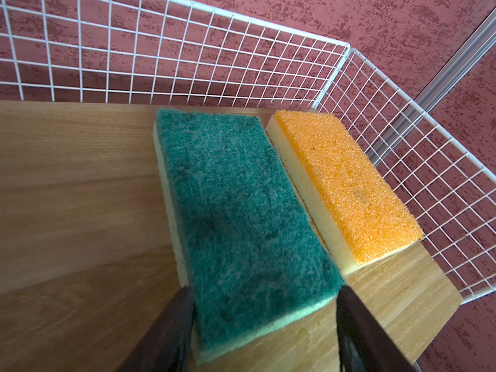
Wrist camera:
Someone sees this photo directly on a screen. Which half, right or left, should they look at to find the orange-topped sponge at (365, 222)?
right
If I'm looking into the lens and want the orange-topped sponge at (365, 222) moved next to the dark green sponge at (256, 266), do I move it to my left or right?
right
